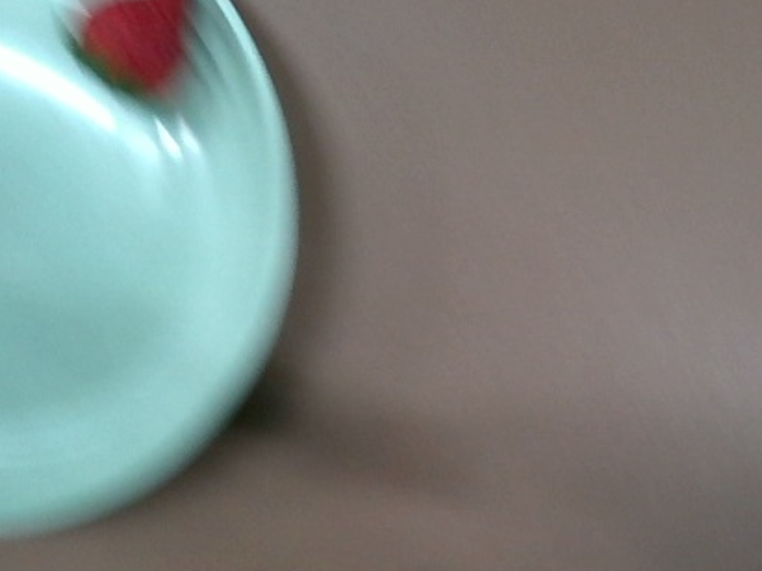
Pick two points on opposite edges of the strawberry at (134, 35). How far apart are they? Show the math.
Real size ~ 2.8 cm
Edge pixels: (80, 28), (184, 42)
Size in the image = sqrt((184 - 80)**2 + (42 - 28)**2) = 105 px
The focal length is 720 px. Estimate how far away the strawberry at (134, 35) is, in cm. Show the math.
Depth = focal length * real size / size in the image = 720 * 2.8 / 105 = 19.2 cm
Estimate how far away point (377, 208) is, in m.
0.231
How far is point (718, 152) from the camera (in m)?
0.236
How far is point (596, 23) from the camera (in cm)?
22.7
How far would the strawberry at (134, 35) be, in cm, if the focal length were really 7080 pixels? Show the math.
Depth = focal length * real size / size in the image = 7080 * 2.8 / 105 = 188.8 cm
